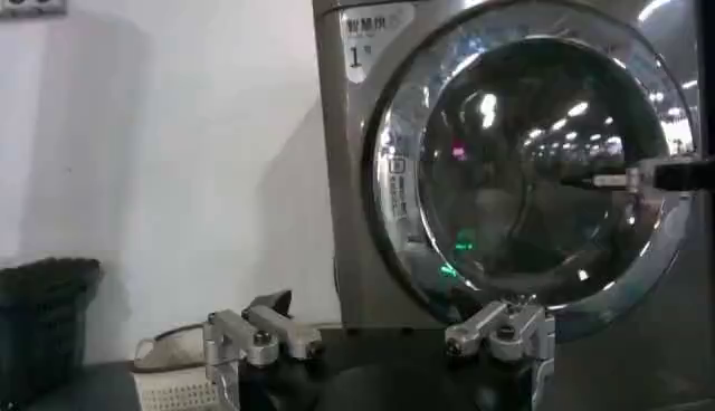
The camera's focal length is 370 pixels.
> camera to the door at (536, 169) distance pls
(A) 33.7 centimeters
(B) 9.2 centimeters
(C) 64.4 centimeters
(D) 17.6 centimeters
C
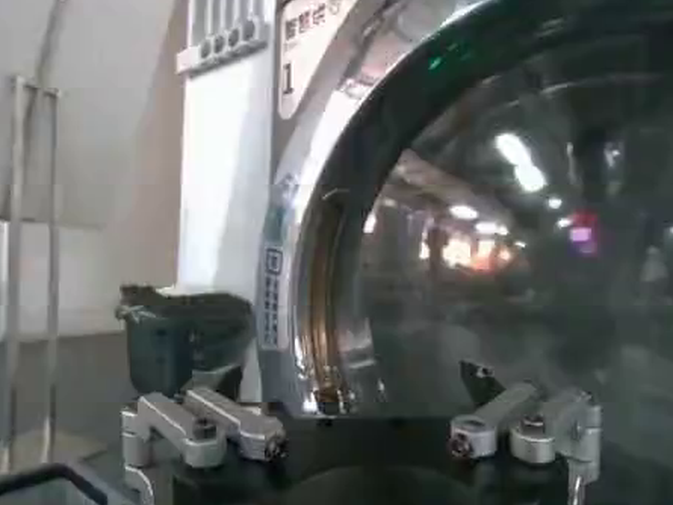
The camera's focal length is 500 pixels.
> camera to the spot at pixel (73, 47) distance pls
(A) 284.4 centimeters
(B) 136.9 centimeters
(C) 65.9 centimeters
B
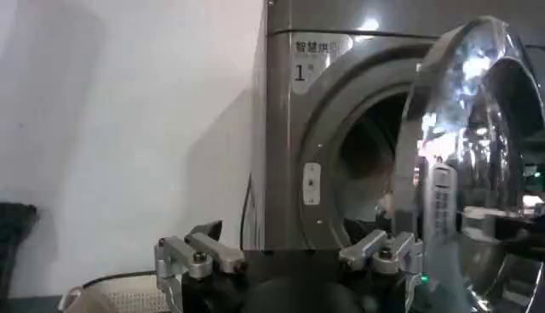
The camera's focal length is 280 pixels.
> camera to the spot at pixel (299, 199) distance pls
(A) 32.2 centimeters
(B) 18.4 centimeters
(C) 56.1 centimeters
C
